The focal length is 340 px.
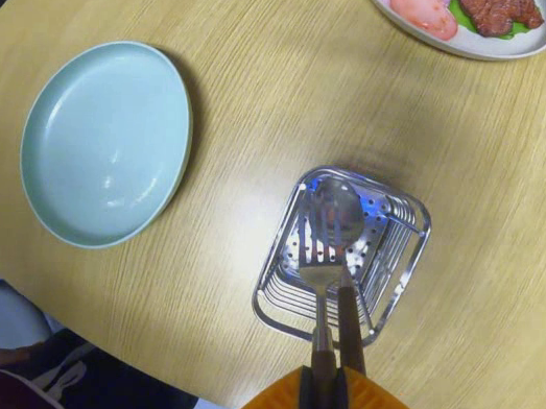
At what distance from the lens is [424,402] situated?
0.847 feet

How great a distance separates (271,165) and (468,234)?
17.3cm

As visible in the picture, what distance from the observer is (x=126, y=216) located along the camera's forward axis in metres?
0.28

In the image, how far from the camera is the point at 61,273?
1.029 feet

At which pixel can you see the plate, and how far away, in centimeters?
(105,143), 28.7 centimeters

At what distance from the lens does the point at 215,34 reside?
274mm

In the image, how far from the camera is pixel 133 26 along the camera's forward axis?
0.29m

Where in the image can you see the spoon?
[339, 211]

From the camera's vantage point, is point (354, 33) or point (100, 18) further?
point (100, 18)

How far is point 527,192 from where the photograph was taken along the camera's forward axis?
0.23 m

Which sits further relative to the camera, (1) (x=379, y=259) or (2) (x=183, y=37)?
(2) (x=183, y=37)

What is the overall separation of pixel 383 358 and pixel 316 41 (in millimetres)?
324

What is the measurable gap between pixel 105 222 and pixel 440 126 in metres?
0.30

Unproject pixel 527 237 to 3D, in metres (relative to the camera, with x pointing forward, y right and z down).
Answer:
(0.234, 0.217, 0.028)

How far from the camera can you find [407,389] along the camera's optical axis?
0.854ft

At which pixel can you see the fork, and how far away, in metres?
(321,262), 0.191 metres

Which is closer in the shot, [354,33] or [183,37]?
[354,33]

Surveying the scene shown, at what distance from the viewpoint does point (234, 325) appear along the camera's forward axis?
28.3 cm

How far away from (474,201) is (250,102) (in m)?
0.21

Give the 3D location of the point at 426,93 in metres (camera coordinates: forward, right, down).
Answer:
(0.247, 0.121, -0.108)

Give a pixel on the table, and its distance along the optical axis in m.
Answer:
(483, 262), 0.243 m

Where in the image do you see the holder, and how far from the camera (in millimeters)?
[400, 247], 246 millimeters
